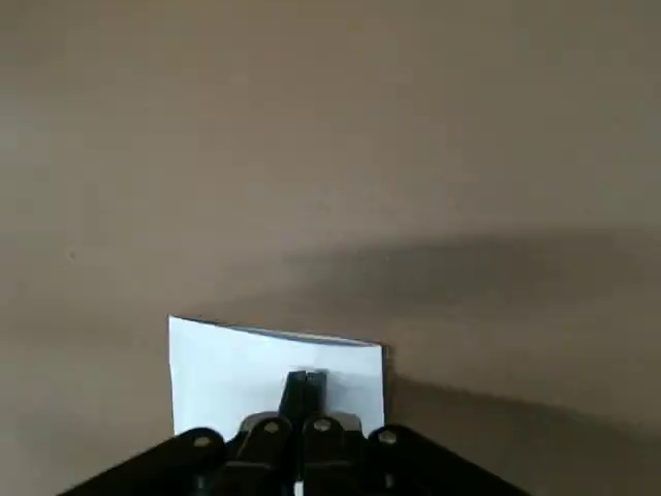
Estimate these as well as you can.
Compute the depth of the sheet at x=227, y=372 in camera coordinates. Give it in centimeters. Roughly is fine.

Around 21 centimeters.

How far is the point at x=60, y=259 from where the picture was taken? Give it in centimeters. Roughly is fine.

Around 32 centimeters.

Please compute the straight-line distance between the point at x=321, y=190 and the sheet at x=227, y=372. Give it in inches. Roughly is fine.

Around 4 inches.

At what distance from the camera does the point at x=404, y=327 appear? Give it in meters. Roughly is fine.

Around 0.15 meters.

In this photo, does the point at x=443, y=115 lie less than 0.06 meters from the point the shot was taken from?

Nope.

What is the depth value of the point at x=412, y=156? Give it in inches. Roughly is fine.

Around 6 inches.

